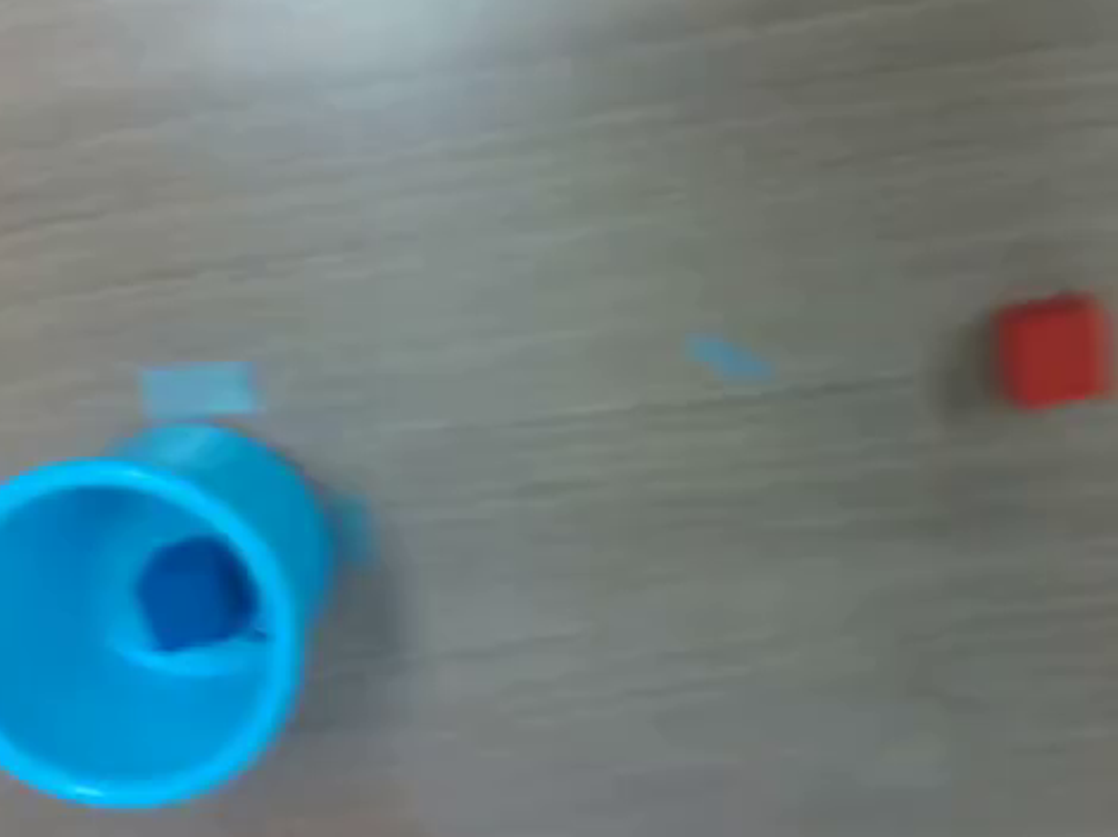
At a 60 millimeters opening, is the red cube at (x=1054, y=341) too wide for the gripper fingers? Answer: Nope.
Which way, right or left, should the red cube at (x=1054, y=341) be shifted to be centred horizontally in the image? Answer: Left.
